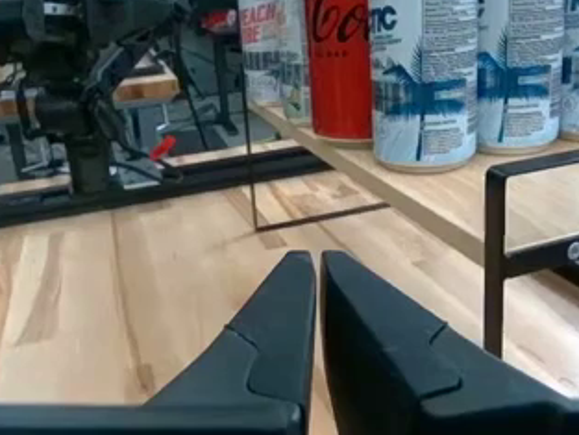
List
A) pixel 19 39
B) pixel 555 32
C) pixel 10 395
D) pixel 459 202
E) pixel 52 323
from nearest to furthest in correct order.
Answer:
pixel 459 202
pixel 555 32
pixel 10 395
pixel 52 323
pixel 19 39

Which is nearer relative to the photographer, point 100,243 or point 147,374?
point 147,374

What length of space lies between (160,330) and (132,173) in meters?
0.359

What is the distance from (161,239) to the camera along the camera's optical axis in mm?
624

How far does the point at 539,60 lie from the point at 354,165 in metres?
0.115

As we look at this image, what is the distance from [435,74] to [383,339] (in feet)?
0.839

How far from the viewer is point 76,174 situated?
0.725 m

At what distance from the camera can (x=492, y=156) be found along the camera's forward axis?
1.094 ft

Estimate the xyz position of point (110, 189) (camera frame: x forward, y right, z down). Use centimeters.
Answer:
(74.0, -22.3, -3.5)

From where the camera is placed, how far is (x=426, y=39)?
29.8 cm

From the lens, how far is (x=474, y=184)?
0.987 feet

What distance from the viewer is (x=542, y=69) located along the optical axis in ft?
1.062

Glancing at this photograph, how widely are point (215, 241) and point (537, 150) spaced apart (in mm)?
350

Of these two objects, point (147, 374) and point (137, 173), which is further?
point (137, 173)

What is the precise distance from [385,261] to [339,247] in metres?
0.053

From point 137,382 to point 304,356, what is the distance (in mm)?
365

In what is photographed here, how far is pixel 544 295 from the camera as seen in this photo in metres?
0.468

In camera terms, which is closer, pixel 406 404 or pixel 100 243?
pixel 406 404

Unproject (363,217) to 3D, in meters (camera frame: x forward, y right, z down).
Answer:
(0.639, 0.077, -0.001)

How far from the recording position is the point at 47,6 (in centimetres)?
54.3

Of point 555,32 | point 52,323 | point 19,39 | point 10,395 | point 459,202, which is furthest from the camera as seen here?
point 19,39

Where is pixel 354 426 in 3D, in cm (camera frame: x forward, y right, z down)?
(8.4, 0.9, 2.8)

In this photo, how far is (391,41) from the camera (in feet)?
1.004
